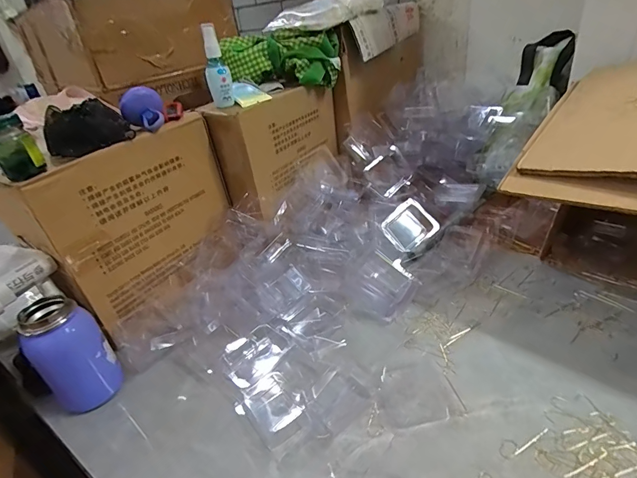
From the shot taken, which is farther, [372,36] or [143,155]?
[372,36]

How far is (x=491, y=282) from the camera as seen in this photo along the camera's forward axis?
0.589 meters

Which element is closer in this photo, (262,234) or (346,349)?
(346,349)

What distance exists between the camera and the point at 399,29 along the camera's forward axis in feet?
2.759

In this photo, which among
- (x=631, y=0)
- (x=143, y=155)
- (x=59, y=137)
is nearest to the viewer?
(x=59, y=137)

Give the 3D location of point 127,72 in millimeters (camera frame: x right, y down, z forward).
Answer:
(-404, -351, 800)

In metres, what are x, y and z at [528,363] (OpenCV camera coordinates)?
(0.256, 0.151, 0.453)

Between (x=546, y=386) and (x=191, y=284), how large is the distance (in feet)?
1.622

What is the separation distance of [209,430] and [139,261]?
277 millimetres

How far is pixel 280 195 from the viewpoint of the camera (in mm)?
704

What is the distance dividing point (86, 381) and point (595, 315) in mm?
679

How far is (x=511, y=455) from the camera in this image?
1.204 ft

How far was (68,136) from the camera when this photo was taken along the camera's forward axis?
49.8cm

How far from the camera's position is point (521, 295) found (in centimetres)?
55.5

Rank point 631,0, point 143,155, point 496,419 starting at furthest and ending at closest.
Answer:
point 631,0 → point 143,155 → point 496,419

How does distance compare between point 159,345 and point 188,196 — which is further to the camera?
point 188,196

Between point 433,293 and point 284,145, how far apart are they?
0.374 meters

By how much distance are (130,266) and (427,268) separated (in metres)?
0.467

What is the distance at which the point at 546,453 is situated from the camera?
1.195 feet

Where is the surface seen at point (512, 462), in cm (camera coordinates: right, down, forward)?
(18.8, 21.6, 36.1)

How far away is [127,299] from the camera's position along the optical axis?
574 millimetres

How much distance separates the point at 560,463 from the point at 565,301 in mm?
250

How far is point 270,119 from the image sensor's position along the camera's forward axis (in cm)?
65.2
